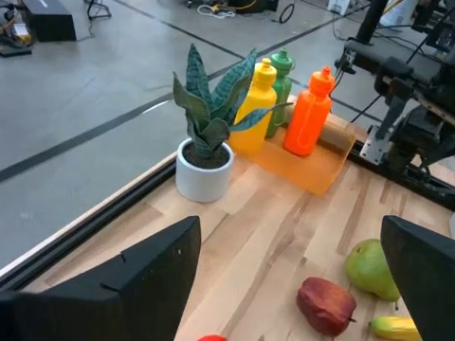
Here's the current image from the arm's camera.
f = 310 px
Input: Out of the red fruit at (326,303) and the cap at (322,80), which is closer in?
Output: The red fruit is nearer the lens.
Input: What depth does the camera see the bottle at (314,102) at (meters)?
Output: Its depth is about 0.619 meters.
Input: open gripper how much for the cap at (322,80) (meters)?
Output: That'd be about 0.045 meters.
